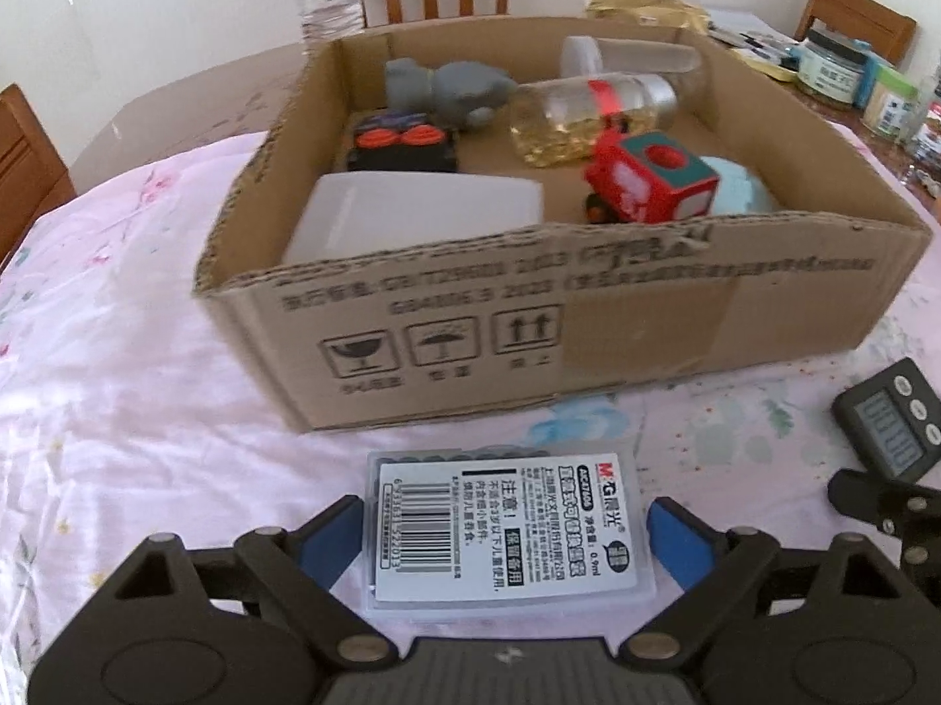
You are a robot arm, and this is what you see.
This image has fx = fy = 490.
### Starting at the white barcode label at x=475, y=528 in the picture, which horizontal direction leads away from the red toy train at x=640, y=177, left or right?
Left.

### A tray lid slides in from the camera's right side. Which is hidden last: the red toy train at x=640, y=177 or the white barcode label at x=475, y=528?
The white barcode label.

